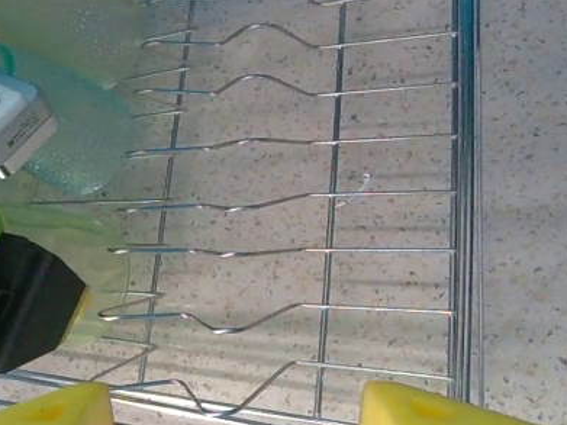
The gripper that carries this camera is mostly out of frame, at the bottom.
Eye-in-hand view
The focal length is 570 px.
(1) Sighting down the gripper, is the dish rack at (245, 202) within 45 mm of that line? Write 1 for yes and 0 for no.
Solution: 0
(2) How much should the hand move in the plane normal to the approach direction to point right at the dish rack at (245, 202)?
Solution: right: 9 mm; down: 89 mm
